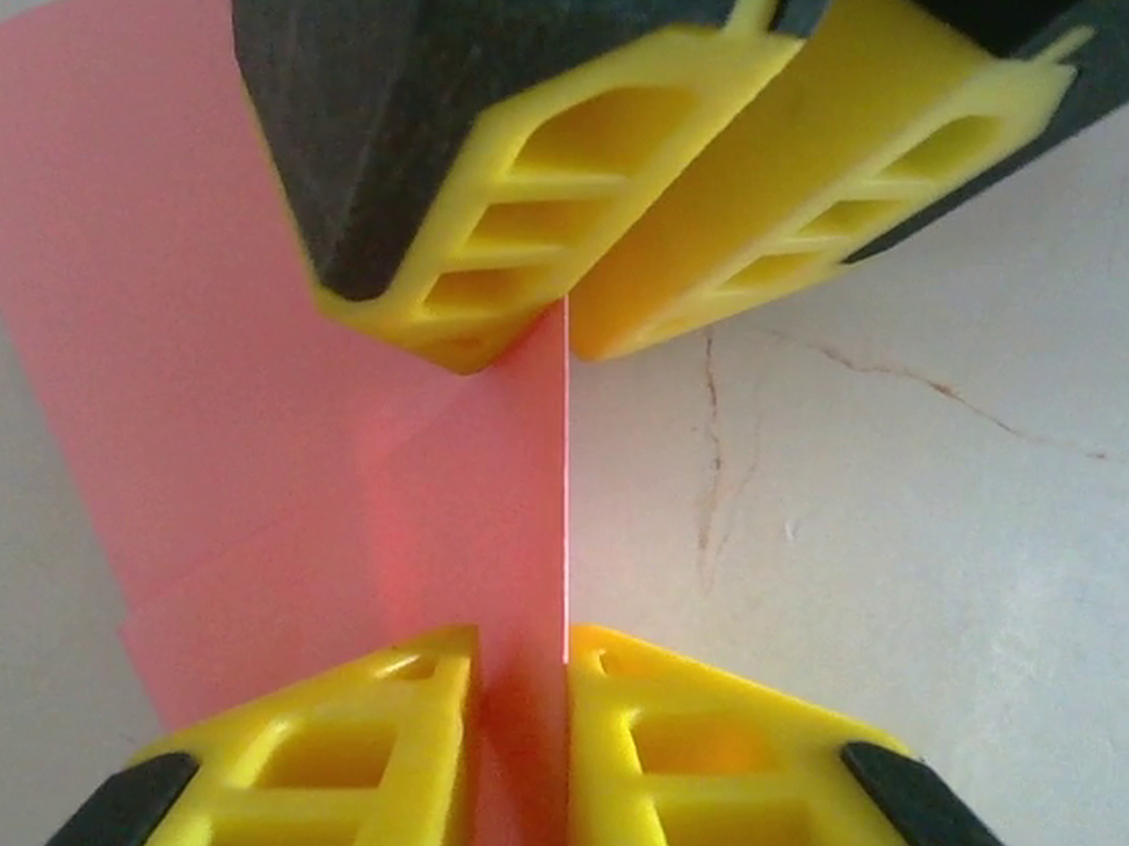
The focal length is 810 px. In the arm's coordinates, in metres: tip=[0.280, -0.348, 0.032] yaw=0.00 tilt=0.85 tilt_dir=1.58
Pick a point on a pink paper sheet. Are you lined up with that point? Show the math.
Pink paper sheet: pixel (308, 495)
Where the gripper would land if it went straight down: (517, 667)
Offset right in the picture ≈ -0.030 m
Offset up in the picture ≈ 0.024 m
Picture right, in the arm's axes = (cos(yaw), sin(yaw)) = (cos(0.00), sin(0.00)) = (1.000, 0.000)
Picture up, in the arm's axes = (-sin(yaw), cos(yaw)) = (0.000, 1.000)
Move = offset right × picture right + offset up × picture up = -0.030 × (1.000, 0.000) + 0.024 × (0.000, 1.000) = (-0.030, 0.024) m
New position = tip + move = (0.280, -0.348) + (-0.030, 0.024) = (0.250, -0.324) m
Distance to move = √((-0.030)² + 0.024²) = 0.038 m
Lined up (within 0.02 m)? 0.038 ≥ 0.02, so no
